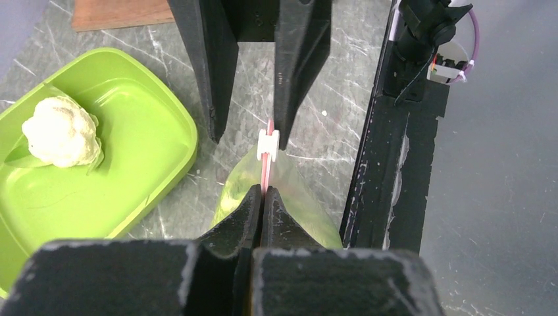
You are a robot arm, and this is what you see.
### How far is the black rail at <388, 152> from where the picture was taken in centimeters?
48.4cm

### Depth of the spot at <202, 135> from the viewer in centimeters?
50.9cm

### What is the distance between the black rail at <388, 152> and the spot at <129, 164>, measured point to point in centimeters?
45.1cm

